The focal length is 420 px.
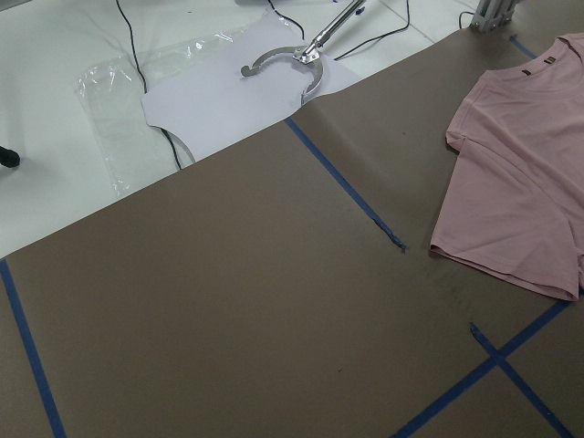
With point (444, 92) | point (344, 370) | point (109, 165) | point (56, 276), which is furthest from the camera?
point (109, 165)

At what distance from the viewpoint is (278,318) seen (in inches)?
18.24

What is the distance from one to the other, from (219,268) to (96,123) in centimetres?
42.4

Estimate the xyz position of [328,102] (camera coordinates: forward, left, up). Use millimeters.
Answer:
(620, -53, 174)

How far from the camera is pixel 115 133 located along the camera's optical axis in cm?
73.0

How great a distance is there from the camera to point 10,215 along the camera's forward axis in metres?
0.651

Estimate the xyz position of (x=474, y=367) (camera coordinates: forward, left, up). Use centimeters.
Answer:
(43.6, -18.7, -15.0)

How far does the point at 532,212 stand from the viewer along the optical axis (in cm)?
52.5

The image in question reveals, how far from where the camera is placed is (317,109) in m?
0.613

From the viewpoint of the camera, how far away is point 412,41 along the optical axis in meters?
0.852

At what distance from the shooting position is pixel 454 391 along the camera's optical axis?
424mm

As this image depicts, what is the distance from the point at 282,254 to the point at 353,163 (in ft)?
0.531

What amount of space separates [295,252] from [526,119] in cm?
38.9

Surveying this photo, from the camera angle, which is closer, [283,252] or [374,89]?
[283,252]

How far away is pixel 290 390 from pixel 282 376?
0.051ft

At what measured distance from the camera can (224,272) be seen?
491 mm

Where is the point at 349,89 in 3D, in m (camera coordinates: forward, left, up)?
(0.633, -0.084, 0.196)

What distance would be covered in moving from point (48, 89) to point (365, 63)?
0.598 metres

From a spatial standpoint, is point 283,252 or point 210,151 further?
point 210,151

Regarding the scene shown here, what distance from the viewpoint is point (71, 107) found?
0.762 meters

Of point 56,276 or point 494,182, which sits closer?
point 56,276

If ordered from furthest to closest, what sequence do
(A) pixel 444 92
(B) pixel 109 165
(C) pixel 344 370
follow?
1. (B) pixel 109 165
2. (A) pixel 444 92
3. (C) pixel 344 370

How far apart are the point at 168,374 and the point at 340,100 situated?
16.98 inches
